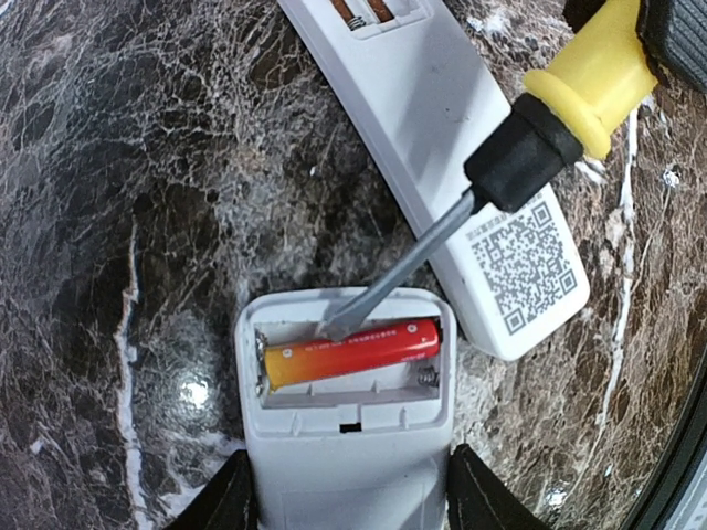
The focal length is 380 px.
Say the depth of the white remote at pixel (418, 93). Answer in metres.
0.081 metres.
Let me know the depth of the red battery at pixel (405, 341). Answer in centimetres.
9.0 centimetres.
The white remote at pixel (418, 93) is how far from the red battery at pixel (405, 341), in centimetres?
5.9 centimetres.
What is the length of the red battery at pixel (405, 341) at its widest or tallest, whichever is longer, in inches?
1.7 inches.
